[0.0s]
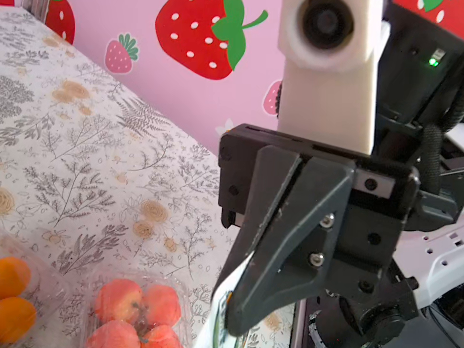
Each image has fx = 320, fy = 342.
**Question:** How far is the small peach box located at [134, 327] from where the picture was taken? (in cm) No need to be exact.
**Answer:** 27 cm

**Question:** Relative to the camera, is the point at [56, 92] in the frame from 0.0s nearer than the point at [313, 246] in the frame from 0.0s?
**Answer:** no

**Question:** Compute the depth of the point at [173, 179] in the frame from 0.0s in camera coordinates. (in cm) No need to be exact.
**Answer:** 52 cm

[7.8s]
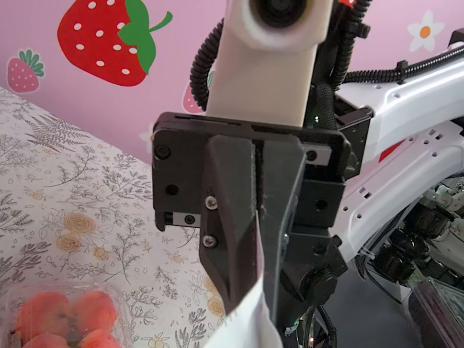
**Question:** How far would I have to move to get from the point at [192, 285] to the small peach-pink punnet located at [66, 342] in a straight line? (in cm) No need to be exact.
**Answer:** 19 cm

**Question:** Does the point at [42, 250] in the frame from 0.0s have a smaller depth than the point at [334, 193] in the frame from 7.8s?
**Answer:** no

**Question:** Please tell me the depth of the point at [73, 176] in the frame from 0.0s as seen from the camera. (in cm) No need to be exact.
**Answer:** 42 cm

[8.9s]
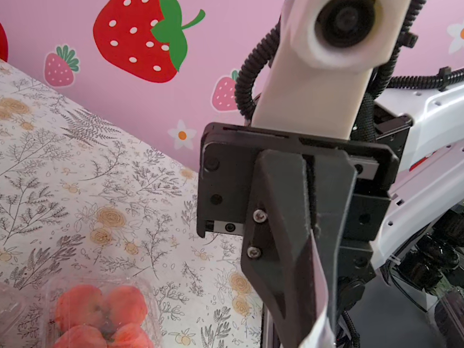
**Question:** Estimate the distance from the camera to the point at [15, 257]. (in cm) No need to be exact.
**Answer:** 33 cm

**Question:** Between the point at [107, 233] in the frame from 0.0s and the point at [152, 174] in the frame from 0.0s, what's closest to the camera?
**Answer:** the point at [107, 233] in the frame from 0.0s

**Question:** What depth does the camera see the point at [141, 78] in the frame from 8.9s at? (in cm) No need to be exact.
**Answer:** 67 cm

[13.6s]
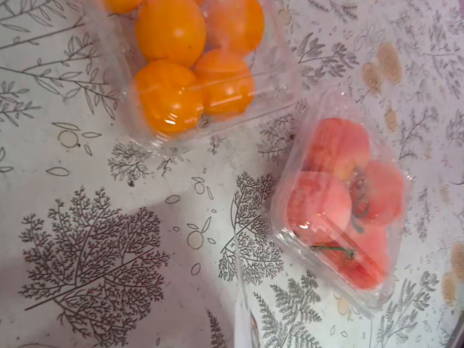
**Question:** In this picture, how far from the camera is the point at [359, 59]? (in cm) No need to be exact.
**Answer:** 29 cm

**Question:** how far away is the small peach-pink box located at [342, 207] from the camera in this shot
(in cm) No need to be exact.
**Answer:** 17 cm

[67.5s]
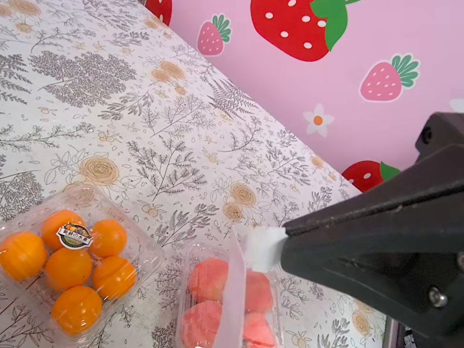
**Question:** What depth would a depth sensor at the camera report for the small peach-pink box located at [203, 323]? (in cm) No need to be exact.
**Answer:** 25 cm

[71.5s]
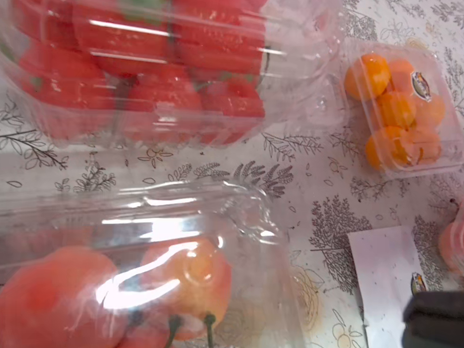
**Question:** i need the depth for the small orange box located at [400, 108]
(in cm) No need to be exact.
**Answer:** 24 cm

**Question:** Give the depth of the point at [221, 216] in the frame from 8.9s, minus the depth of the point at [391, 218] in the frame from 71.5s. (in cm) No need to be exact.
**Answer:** -7 cm

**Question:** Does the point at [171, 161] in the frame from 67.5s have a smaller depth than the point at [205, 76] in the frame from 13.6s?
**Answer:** no

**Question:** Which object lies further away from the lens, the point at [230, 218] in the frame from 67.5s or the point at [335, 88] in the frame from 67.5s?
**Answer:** the point at [335, 88] in the frame from 67.5s

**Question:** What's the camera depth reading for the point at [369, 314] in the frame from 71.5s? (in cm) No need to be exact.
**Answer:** 21 cm

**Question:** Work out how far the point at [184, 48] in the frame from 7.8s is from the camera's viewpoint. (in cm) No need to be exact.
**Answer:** 62 cm

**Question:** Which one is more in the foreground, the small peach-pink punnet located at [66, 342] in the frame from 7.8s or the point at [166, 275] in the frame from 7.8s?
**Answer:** the small peach-pink punnet located at [66, 342] in the frame from 7.8s

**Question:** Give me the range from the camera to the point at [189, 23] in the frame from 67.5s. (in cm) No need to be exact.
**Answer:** 73 cm

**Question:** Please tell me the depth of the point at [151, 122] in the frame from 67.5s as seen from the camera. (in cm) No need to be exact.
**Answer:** 45 cm

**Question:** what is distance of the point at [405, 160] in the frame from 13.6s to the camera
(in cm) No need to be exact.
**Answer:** 30 cm

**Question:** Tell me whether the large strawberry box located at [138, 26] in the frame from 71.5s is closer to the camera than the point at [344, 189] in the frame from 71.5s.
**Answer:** yes

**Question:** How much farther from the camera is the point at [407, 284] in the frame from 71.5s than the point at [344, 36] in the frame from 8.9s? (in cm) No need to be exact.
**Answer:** 11 cm

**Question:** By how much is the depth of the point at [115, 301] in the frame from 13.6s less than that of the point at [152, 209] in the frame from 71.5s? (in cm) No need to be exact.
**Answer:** 4 cm

